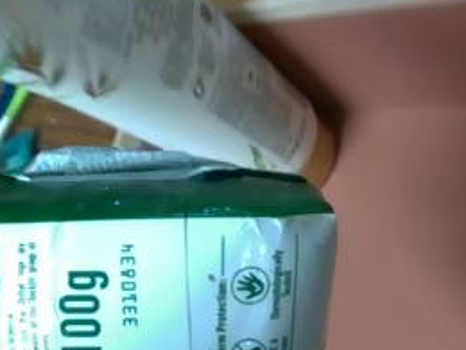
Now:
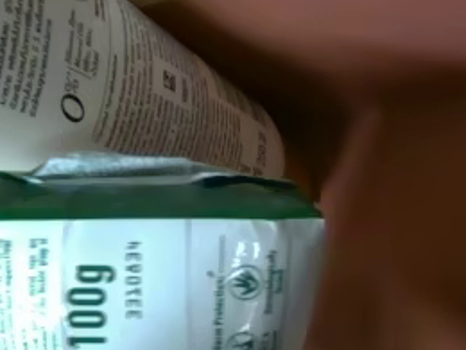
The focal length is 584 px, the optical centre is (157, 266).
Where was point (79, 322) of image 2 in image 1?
moved
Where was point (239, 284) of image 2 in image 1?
moved
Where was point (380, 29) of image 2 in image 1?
[388, 58]
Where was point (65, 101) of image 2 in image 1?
[196, 85]
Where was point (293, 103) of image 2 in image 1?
[327, 97]
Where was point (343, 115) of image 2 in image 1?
[362, 110]
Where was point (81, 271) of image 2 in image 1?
moved
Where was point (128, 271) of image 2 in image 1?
moved
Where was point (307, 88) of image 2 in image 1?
[338, 88]
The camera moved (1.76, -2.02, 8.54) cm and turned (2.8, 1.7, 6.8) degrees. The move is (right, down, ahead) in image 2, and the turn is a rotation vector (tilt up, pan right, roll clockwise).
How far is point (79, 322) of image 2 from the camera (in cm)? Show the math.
Same point in image 1: it moved, so can't triangulate
Estimated depth ≈ 7.7 cm
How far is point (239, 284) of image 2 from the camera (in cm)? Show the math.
Same point in image 1: it moved, so can't triangulate
Estimated depth ≈ 7.3 cm
